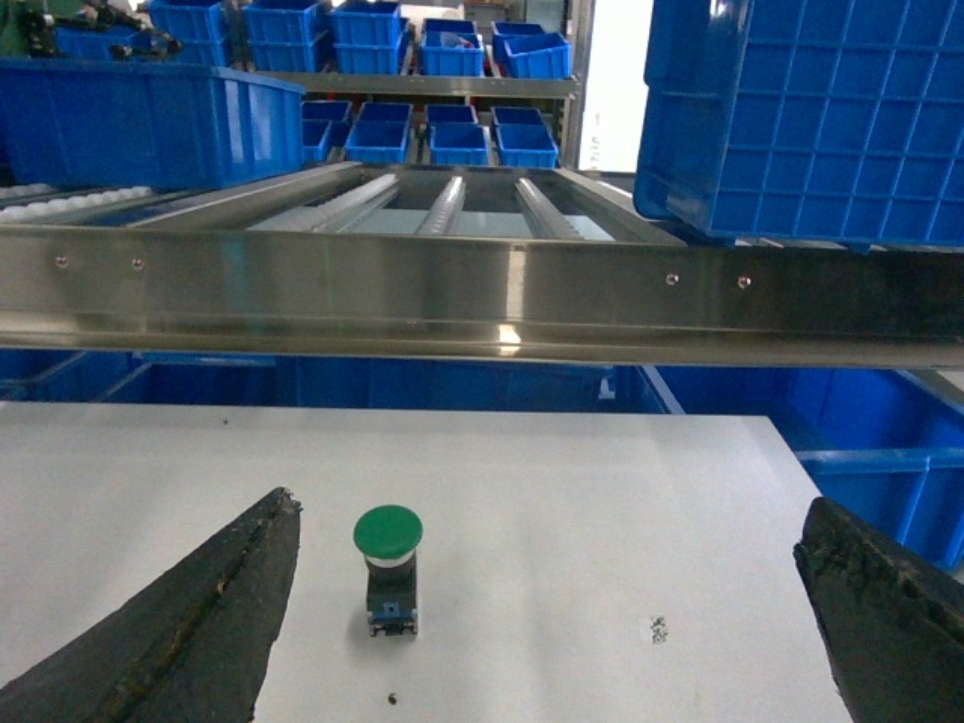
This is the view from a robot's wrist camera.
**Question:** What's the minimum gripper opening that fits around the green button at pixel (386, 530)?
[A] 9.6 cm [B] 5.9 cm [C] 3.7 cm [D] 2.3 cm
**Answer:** C

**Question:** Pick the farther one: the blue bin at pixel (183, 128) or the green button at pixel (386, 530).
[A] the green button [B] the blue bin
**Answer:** B

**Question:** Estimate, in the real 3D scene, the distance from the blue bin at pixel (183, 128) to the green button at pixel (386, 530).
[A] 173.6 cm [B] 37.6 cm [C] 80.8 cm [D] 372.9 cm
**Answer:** C

